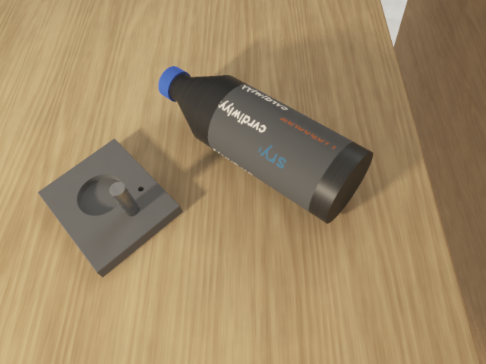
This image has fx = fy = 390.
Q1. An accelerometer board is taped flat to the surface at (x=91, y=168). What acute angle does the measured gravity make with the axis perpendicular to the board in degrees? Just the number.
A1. 0

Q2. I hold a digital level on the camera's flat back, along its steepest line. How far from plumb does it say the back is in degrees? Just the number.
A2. 59

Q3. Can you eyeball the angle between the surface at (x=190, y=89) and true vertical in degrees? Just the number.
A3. 56

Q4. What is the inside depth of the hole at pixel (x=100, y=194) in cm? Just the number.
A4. 0.7

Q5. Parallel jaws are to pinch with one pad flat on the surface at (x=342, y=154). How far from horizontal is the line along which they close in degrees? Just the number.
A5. 85

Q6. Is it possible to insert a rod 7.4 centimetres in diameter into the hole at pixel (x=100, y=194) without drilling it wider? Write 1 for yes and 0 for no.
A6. 0

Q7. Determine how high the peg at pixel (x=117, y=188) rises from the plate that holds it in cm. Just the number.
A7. 3.5

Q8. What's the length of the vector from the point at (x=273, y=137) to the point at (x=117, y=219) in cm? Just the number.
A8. 14.5

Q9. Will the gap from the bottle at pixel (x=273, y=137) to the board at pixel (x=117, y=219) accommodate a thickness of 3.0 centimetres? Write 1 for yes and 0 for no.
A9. 1

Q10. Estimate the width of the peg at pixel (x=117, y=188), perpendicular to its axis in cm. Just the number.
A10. 1.2

